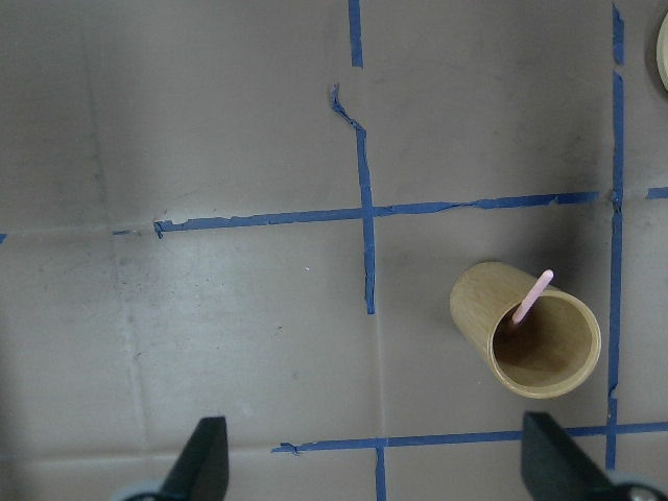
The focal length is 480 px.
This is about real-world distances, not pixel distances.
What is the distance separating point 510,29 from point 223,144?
283 mm

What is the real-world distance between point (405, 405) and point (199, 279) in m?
0.244

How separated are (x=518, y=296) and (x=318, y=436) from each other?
268 millimetres

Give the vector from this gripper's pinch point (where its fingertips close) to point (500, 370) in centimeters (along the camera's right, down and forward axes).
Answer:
(10.7, 3.0, 19.6)

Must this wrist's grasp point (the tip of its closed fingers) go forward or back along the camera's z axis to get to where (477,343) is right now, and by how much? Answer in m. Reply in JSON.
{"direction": "forward", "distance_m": 0.223}

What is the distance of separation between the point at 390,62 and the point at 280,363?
12.23 inches

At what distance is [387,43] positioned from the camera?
439mm

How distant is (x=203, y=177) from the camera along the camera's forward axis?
0.462 meters

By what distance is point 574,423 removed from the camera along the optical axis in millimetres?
493

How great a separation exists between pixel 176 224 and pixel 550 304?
0.351 metres

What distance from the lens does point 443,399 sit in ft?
1.612

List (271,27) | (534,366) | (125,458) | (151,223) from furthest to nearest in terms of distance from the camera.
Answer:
(125,458)
(151,223)
(271,27)
(534,366)

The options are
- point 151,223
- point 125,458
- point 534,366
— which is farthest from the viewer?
point 125,458

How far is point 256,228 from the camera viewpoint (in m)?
0.468

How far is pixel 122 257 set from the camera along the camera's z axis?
1.562 ft

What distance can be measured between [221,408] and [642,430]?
43.4 centimetres

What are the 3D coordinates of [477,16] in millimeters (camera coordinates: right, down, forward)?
(124, -208, 434)

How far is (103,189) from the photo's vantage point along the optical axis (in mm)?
466

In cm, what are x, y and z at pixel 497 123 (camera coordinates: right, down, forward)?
(14.6, -11.5, 44.8)

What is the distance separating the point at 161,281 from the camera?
1.570 ft

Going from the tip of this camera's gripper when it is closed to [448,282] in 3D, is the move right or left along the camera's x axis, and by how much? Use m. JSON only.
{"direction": "right", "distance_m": 0.095}

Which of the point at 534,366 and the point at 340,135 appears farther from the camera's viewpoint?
the point at 340,135

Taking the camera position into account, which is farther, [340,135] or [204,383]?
[204,383]

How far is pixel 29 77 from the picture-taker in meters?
0.451

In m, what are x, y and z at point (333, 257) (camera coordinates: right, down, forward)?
(-0.007, 0.010, 0.471)

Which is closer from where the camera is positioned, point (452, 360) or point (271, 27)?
point (271, 27)

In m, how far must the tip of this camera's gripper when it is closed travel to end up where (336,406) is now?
0.351
